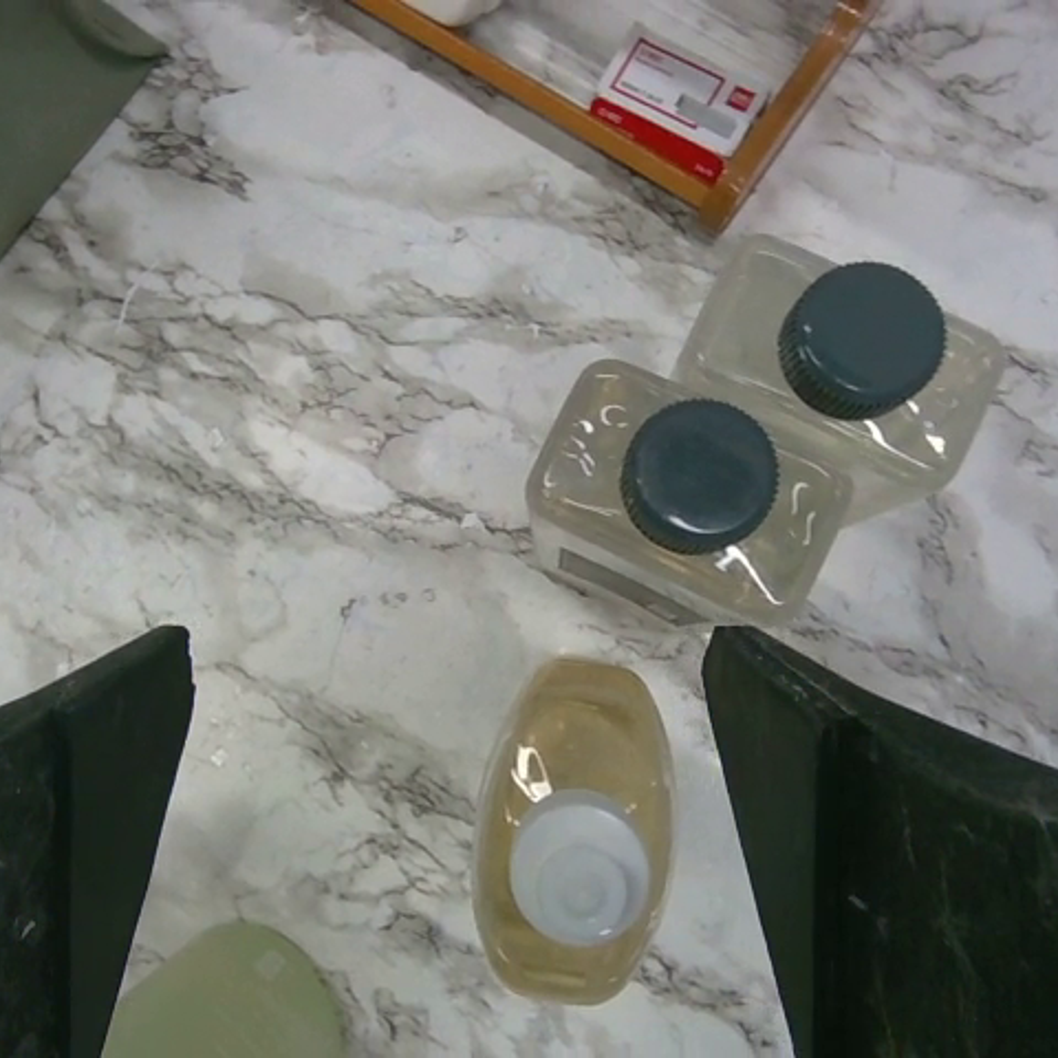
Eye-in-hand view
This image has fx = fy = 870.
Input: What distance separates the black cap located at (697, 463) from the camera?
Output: About 198 mm.
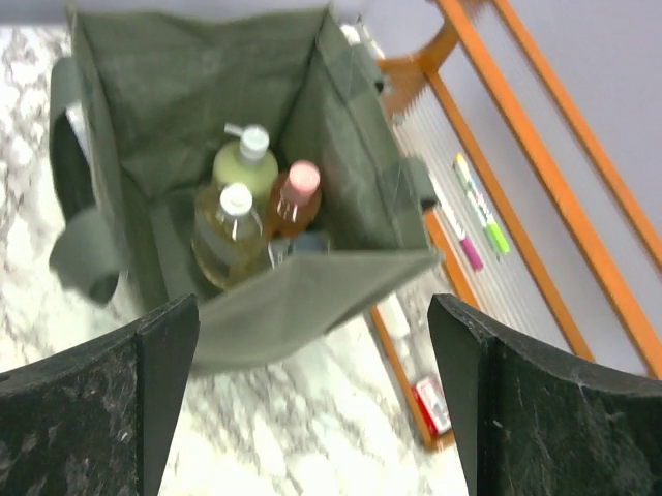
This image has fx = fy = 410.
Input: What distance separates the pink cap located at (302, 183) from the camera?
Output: About 390 mm.
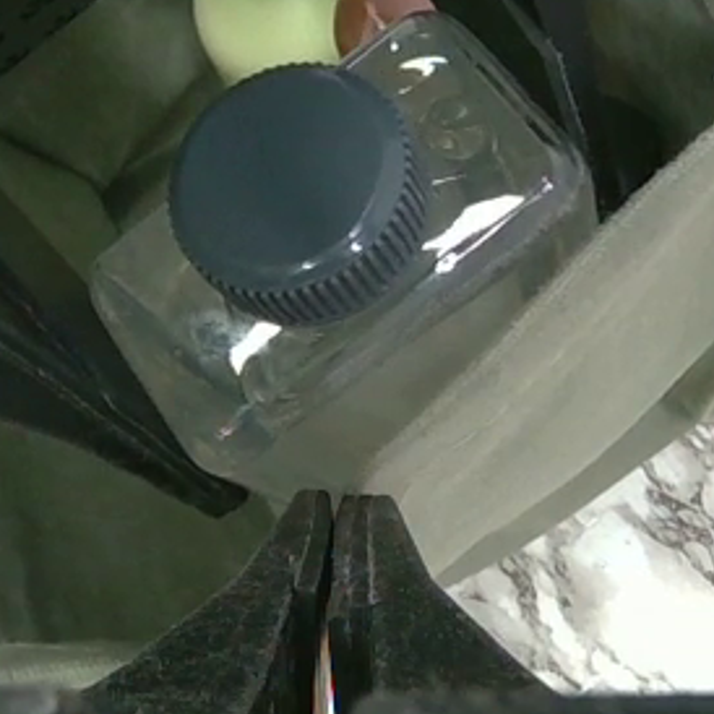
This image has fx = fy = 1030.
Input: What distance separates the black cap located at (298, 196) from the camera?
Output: About 137 mm.
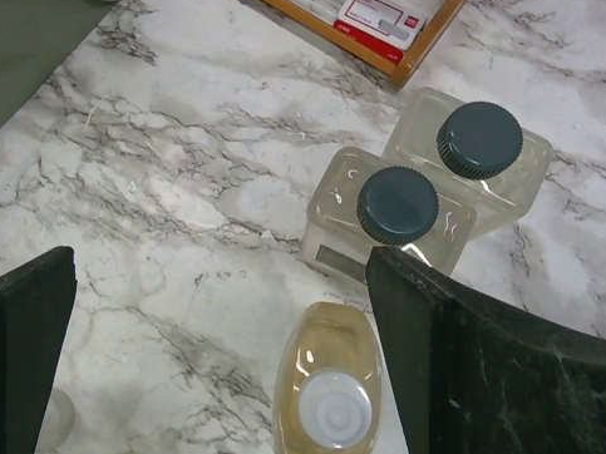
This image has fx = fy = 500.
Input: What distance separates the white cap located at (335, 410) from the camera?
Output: About 195 mm.
